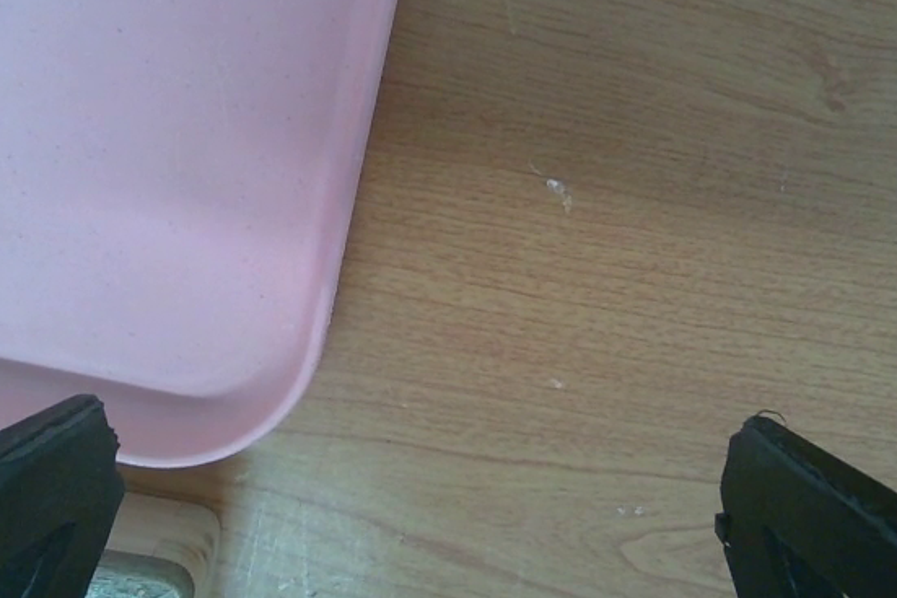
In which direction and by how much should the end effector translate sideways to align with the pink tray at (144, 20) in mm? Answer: Left 62 mm
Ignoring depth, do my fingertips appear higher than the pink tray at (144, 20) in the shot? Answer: No
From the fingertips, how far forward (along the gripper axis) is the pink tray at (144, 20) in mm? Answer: Approx. 72 mm
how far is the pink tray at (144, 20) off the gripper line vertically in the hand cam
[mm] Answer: Up 51 mm
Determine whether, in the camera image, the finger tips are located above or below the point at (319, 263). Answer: Below
